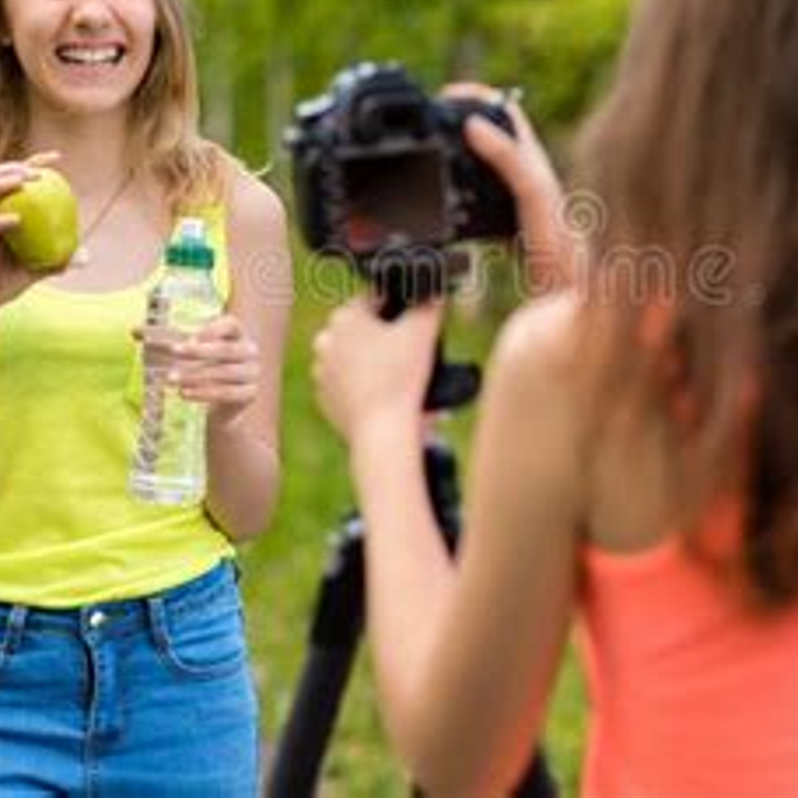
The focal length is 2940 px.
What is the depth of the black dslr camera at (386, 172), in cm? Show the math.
Endpoints: (287, 131), (513, 130)
Actual size ≈ 17.9 cm
Apparent size = √((513 - 287)² + (131 - 130)²) = 226 px
Distance from the camera = focal length · actual size / apparent size = 2940 · 17.9 / 226 = 232.9 cm
